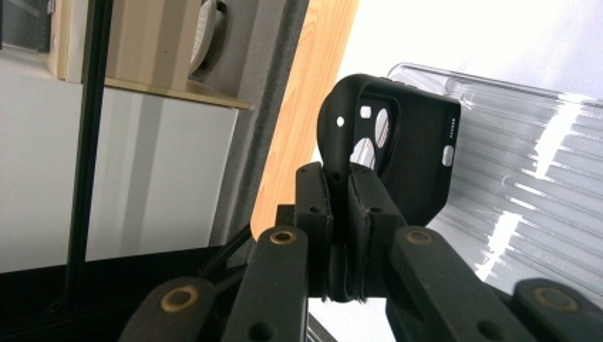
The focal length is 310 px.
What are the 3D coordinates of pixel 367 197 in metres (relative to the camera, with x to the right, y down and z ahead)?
(0.018, 0.007, 0.086)

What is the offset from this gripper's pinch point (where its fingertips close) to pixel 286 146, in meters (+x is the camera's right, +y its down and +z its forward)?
(-0.029, -0.039, 0.278)

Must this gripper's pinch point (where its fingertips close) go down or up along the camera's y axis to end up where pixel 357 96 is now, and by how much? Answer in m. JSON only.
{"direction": "up", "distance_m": 0.032}

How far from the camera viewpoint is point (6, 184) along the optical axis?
3.198ft

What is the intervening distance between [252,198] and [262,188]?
110.5 cm

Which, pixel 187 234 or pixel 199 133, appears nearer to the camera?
pixel 199 133

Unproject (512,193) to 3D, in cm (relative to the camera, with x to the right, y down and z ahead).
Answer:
(14.1, 1.5, 20.5)

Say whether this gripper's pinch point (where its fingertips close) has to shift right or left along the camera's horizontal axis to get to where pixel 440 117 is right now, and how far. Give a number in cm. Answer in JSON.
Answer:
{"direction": "right", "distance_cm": 7.1}

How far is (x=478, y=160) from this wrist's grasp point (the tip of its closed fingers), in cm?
15.9

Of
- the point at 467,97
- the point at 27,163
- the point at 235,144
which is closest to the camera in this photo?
the point at 467,97

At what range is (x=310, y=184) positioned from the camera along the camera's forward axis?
9.6 cm

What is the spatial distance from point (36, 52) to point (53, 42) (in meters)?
0.59

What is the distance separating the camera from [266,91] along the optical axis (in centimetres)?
140.4

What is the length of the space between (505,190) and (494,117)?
51 mm

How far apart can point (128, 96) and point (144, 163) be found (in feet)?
0.89

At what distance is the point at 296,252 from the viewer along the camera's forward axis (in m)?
0.07

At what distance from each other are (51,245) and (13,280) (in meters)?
0.27

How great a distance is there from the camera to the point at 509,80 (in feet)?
0.69

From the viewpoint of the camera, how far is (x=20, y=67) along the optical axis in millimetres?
971

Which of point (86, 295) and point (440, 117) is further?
point (86, 295)

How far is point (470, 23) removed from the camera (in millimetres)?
226

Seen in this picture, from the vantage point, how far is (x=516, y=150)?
203 millimetres

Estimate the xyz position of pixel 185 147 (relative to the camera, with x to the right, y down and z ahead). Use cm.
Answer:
(-50.2, -10.0, 132.5)

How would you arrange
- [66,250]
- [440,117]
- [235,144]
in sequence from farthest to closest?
[235,144] > [66,250] > [440,117]

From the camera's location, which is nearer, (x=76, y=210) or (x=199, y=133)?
(x=76, y=210)

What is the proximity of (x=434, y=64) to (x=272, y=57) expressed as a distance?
1.23 m

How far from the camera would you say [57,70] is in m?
0.97
